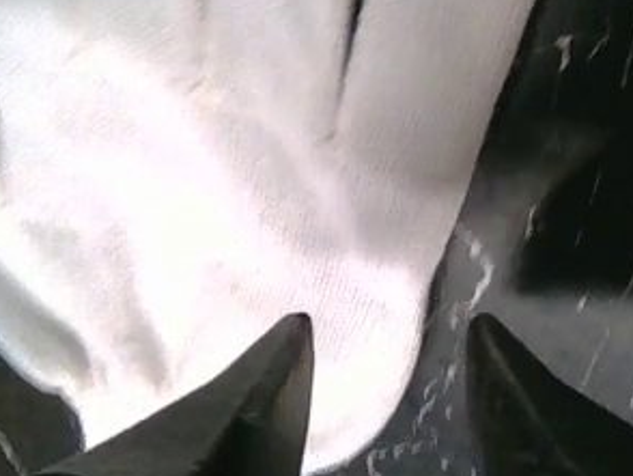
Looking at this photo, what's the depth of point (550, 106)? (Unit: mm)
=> That's 130 millimetres.
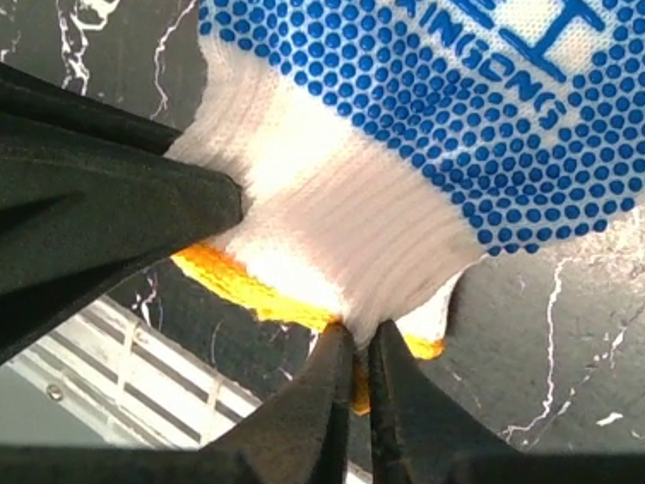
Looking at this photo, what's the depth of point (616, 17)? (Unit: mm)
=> That's 135 millimetres.
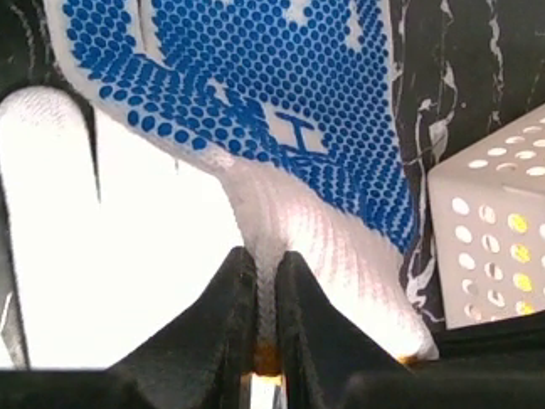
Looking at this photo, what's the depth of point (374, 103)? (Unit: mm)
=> That's 230 millimetres.
